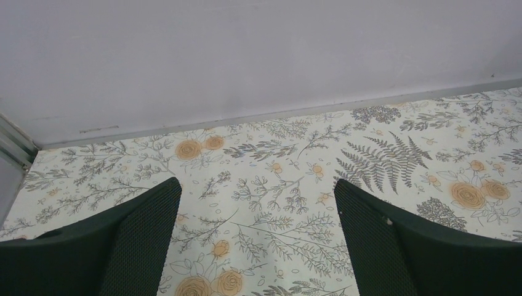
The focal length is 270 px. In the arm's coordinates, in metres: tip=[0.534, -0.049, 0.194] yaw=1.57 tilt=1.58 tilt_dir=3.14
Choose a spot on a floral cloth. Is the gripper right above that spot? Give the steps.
Floral cloth: pixel (428, 153)
Where the gripper would land: (264, 276)
Gap right in the picture ≈ 0.241 m
Gap up in the picture ≈ 0.162 m
Picture right, in the arm's axes = (cos(yaw), sin(yaw)) = (cos(1.57), sin(1.57)) = (0.001, 1.000)
Picture up, in the arm's axes = (-sin(yaw), cos(yaw)) = (-1.000, 0.001)
Move = gap right × picture right + gap up × picture up = 0.241 × (0.001, 1.000) + 0.162 × (-1.000, 0.001) = (-0.162, 0.241) m
Goal = tip + move = (0.534, -0.049) + (-0.162, 0.241) = (0.372, 0.192) m
Distance to move = √((-0.162)² + 0.241²) = 0.290 m
Lined up (within 0.02 m)? 0.290 ≥ 0.02, so no
